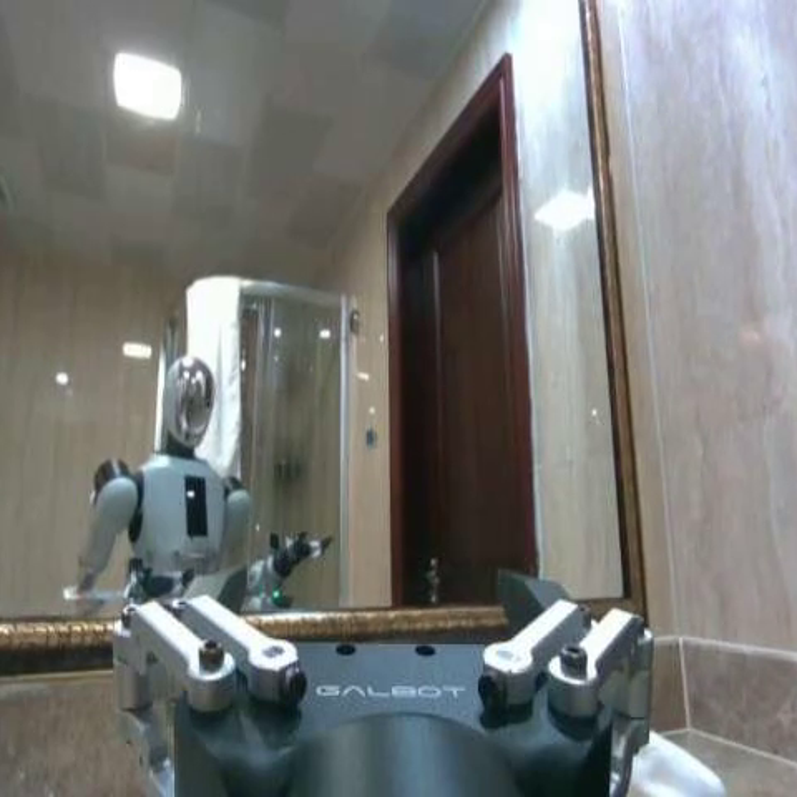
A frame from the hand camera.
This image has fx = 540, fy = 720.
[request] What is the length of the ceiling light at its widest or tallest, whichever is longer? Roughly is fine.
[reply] 0.1 metres
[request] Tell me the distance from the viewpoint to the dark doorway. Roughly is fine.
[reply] 1.7 metres
